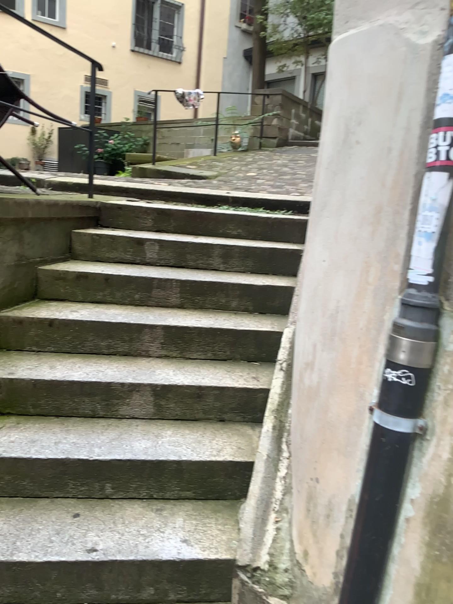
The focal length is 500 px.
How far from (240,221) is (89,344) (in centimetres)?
151

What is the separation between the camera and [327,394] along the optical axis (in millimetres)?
1556

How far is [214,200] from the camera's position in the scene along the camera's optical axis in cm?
381

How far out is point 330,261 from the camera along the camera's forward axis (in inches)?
63.3

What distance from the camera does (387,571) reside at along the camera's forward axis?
4.35ft

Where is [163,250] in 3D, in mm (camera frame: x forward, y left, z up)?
(3186, 400, 288)

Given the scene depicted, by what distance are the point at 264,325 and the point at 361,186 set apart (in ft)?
4.21

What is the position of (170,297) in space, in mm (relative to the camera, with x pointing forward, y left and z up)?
(2836, 316, -11)

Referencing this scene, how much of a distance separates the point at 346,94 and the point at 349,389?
3.01 feet

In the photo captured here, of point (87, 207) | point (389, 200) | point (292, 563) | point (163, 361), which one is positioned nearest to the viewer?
point (389, 200)

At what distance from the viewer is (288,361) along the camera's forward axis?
2041mm

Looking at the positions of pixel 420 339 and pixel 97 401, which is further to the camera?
pixel 97 401

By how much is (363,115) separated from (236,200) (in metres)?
2.36

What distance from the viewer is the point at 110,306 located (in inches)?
106

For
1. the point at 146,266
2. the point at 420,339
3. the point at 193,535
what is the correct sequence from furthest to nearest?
the point at 146,266 → the point at 193,535 → the point at 420,339

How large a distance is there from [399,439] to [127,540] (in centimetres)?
103

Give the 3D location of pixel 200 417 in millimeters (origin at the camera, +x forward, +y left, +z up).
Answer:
(2291, 115, -559)

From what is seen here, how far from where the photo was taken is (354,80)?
155cm

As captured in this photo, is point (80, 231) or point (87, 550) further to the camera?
point (80, 231)

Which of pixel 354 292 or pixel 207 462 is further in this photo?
pixel 207 462

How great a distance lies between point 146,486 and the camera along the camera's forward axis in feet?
6.50

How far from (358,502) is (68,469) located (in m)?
1.14

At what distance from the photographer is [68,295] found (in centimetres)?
276
